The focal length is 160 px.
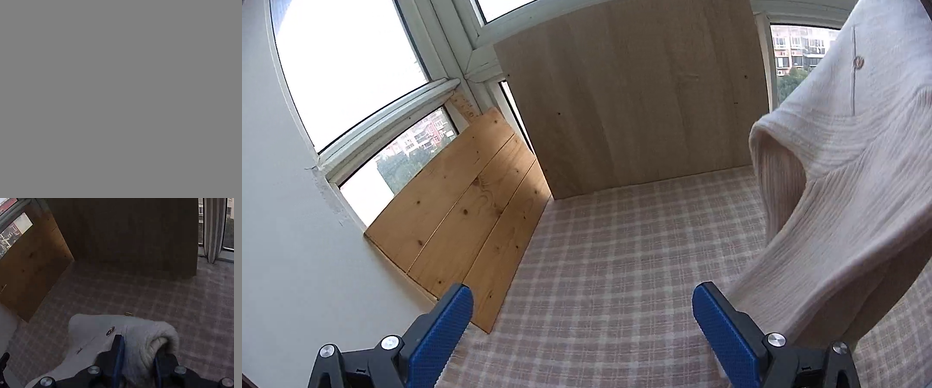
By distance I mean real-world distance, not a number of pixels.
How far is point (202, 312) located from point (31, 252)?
697mm

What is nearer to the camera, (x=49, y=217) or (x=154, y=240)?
(x=154, y=240)

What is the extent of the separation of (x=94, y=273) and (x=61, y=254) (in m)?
0.23

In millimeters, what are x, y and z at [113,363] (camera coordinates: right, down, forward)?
(-3, 41, 85)

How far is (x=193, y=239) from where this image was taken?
1.162 ft

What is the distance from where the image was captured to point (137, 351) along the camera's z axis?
0.327ft

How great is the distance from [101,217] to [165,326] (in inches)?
16.73

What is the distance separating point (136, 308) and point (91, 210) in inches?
13.05

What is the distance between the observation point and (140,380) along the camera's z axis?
0.10 metres

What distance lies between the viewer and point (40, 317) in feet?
1.99

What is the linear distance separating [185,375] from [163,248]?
407 mm

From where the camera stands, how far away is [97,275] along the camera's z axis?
62.4cm

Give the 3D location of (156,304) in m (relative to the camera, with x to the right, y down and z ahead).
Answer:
(0.116, 0.035, 0.452)

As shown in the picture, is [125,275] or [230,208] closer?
[230,208]

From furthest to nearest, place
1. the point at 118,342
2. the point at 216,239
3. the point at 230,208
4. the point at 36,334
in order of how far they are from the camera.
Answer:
1. the point at 36,334
2. the point at 216,239
3. the point at 230,208
4. the point at 118,342

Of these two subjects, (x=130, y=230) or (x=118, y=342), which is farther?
(x=130, y=230)

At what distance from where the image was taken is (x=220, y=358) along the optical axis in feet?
0.96

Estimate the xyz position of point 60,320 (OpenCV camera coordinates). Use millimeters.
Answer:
(-209, 100, 551)

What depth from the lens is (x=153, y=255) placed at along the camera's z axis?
45.8cm

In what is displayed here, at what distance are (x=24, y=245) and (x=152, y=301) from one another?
576 millimetres

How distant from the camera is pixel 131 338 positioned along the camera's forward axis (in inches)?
4.36

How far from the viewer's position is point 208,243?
410 mm

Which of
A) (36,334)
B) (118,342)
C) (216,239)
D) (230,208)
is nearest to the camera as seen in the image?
(118,342)
